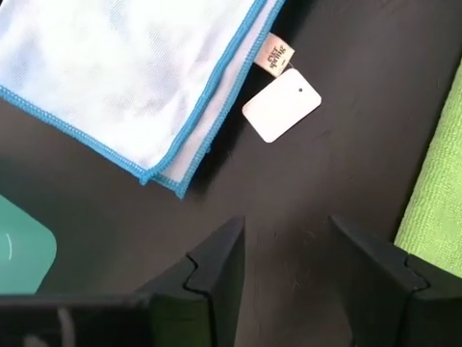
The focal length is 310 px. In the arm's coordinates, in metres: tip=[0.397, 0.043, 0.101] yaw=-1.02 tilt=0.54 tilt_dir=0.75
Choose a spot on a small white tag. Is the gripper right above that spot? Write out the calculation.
Small white tag: pixel (277, 52)
Spot straight below the gripper: (294, 232)
Gap right in the picture ≈ -0.009 m
Gap up in the picture ≈ 0.130 m
Picture right, in the arm's axes = (cos(yaw), sin(yaw)) = (cos(-1.02), sin(-1.02)) = (0.523, -0.852)
Picture up, in the arm's axes = (-sin(yaw), cos(yaw)) = (0.852, 0.523)
Move = gap right × picture right + gap up × picture up = -0.009 × (0.523, -0.852) + 0.130 × (0.852, 0.523) = (0.106, 0.076) m
New position = tip + move = (0.397, 0.043) + (0.106, 0.076) = (0.503, 0.119) m
Length of the move = √(0.106² + 0.076²) = 0.130 m
Lined up (within 0.02 m)? 0.130 ≥ 0.02, so no
